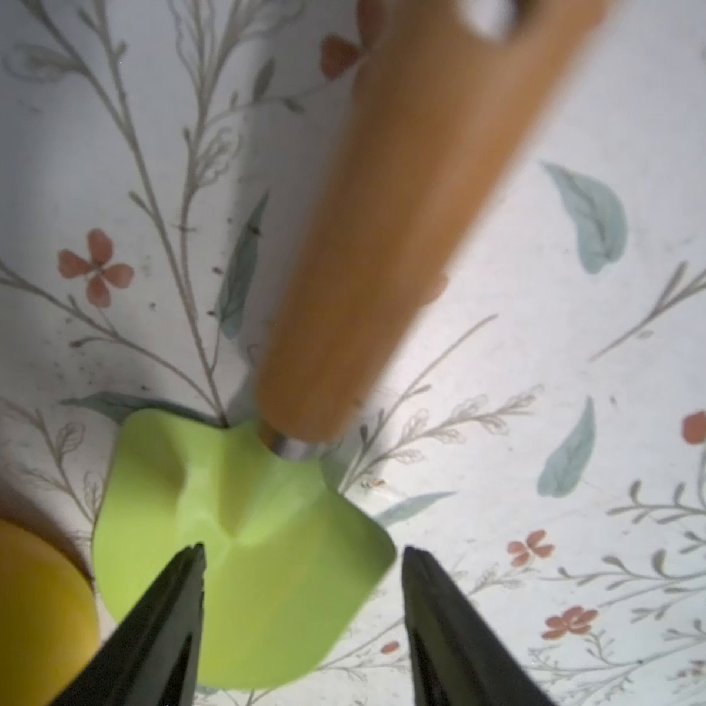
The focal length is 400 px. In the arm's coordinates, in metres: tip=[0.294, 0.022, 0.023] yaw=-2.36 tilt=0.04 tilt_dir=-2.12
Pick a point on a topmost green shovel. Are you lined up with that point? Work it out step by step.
Topmost green shovel: pixel (205, 481)
Going straight down, the gripper lands at: (308, 507)
Error right in the picture ≈ -0.026 m
Error up in the picture ≈ 0.016 m
Picture right, in the arm's axes = (cos(yaw), sin(yaw)) = (cos(-2.36), sin(-2.36)) = (-0.710, -0.704)
Picture up, in the arm's axes = (-sin(yaw), cos(yaw)) = (0.704, -0.710)
Move = error right * picture right + error up * picture up = -0.026 * (-0.710, -0.704) + 0.016 * (0.704, -0.710) = (0.030, 0.007) m
Target = tip + move = (0.294, 0.022) + (0.030, 0.007) = (0.324, 0.029) m
Distance to move = sqrt(0.030^2 + 0.007^2) = 0.031 m
Lined up (within 0.02 m)? 0.031 >= 0.02, so no
